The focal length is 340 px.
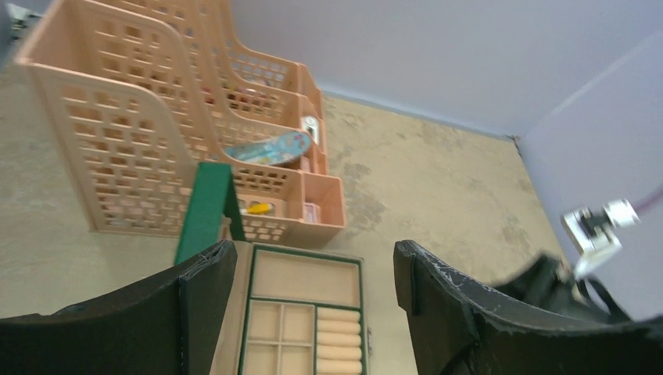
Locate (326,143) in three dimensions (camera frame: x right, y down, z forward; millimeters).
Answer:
(-20, -94, 665)

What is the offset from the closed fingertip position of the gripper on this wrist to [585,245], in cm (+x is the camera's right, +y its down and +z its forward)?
(23.1, 2.4, 15.0)

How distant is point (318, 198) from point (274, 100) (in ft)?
0.631

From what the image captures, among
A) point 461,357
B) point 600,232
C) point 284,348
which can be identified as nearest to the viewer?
point 461,357

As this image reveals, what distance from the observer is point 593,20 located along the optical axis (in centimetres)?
67.8

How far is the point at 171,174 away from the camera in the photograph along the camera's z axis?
0.334 meters

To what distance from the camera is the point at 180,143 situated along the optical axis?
0.967 ft

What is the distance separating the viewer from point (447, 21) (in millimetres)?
642

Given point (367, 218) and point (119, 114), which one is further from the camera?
point (367, 218)

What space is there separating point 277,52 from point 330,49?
0.104m

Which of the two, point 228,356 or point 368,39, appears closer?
point 228,356

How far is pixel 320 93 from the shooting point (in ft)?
2.201

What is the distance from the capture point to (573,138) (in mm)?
859

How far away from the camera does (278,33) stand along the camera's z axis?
0.626 m

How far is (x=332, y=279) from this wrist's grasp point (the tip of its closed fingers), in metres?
0.347

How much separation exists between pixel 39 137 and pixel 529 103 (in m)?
1.016

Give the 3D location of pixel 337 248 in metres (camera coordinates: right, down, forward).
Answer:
(0.002, 0.096, 0.555)

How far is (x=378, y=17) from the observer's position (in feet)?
2.031

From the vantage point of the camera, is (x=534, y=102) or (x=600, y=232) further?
(x=534, y=102)

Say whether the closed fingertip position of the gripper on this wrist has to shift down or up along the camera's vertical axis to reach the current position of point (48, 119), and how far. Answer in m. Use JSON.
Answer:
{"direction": "up", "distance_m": 0.079}

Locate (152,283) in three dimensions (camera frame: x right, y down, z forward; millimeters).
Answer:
(-50, 25, 91)

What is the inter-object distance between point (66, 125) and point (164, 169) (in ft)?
0.277

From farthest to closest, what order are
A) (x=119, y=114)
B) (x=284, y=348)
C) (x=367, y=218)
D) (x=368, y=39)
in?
(x=368, y=39) → (x=367, y=218) → (x=284, y=348) → (x=119, y=114)

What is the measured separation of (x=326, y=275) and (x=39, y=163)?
0.413 meters

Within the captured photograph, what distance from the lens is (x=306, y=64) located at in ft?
2.274

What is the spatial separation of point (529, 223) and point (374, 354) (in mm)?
536

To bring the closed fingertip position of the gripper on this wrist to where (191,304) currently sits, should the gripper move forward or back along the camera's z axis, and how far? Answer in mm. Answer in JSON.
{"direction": "back", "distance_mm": 47}
